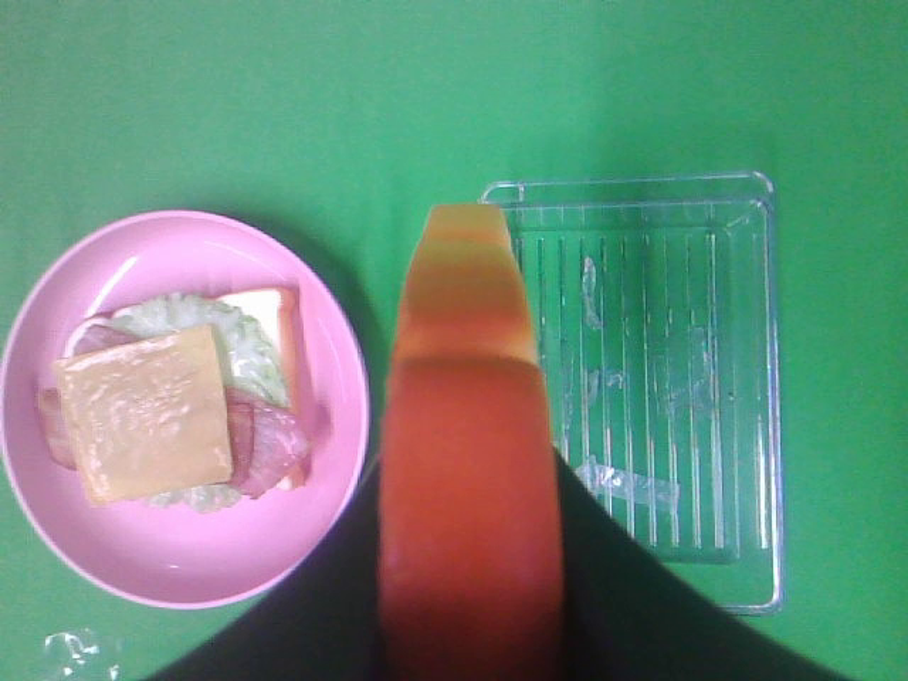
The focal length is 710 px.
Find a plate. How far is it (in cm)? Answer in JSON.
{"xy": [178, 556], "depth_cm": 39.2}
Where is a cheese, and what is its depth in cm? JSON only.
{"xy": [144, 403], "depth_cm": 36.9}
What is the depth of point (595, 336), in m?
0.373
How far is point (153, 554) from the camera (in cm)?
39.3
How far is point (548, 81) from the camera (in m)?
0.380
